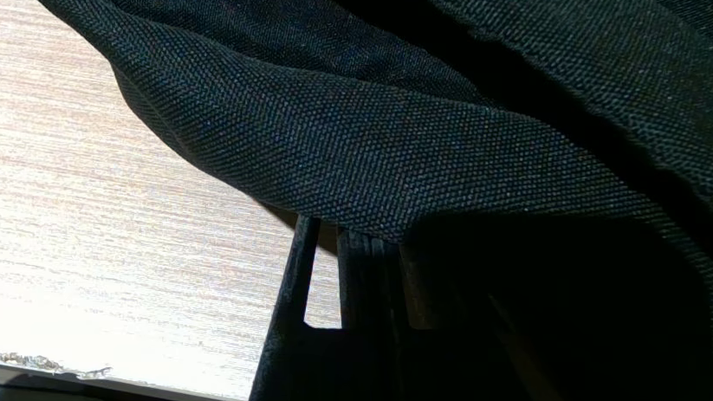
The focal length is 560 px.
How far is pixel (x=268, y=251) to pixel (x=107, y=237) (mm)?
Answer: Around 60 mm.
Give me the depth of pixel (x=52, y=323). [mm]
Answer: Around 189 mm.
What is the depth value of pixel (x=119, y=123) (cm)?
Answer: Around 21.2 cm.
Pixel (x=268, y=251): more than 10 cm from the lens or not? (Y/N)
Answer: Y.
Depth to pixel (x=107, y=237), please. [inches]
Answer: Around 7.9 in.
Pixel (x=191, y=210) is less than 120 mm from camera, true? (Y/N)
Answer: N.
